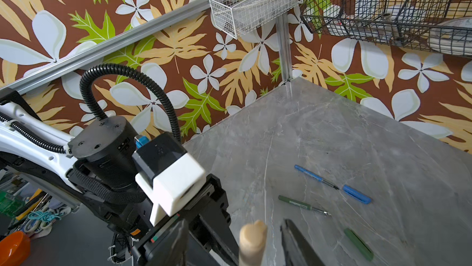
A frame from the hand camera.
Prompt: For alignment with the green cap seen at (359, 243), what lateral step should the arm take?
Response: 25.5 centimeters right

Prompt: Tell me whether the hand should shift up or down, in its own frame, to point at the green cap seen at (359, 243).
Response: Down

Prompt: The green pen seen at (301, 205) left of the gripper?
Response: No

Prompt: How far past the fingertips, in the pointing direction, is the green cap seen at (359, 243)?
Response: Around 17.0 centimeters

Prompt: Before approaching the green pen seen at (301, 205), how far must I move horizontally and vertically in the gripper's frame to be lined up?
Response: 17.2 centimeters right / 27.9 centimeters down

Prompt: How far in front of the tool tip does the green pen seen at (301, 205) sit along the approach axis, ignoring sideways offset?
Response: Around 26.4 centimeters

